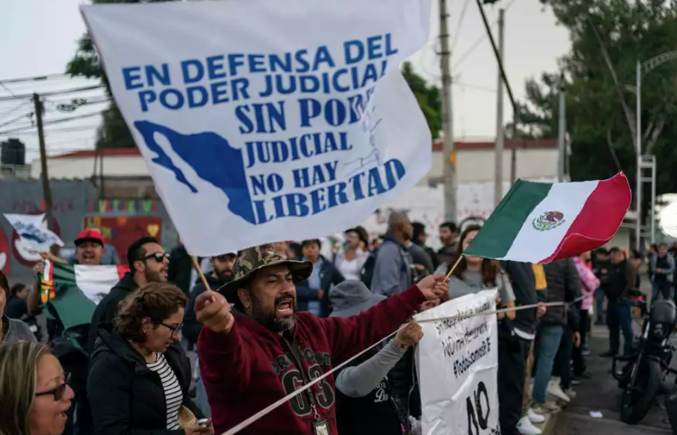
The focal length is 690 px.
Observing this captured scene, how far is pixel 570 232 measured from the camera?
3.78 meters

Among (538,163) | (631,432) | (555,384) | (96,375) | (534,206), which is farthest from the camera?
(538,163)

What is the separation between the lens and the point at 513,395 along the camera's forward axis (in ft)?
19.4

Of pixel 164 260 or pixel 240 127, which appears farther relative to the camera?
pixel 164 260

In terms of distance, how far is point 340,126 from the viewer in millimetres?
2791

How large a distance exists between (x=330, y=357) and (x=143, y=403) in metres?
0.88

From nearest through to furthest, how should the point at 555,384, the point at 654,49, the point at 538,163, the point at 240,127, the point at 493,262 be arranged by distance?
1. the point at 240,127
2. the point at 493,262
3. the point at 555,384
4. the point at 538,163
5. the point at 654,49

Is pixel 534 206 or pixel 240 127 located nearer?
pixel 240 127

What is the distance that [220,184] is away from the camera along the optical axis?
95.9 inches

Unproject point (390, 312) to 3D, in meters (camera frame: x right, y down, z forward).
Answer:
(0.26, 0.47, 3.45)

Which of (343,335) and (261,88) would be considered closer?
(261,88)

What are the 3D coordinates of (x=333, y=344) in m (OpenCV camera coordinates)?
(-0.02, 0.60, 3.26)

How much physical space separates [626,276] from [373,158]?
869 centimetres

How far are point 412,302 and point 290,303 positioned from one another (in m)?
0.81

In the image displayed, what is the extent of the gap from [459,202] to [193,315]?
23920 mm

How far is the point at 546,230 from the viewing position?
12.8 ft

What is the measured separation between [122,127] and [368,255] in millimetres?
44016

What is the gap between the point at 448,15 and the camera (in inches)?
577

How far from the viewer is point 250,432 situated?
2.79 meters

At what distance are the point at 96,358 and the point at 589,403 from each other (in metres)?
6.45

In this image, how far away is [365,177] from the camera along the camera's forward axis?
2.89 metres

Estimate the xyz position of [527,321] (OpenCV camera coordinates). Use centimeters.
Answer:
(171, 94, 626)

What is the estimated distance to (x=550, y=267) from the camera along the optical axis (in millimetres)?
7602
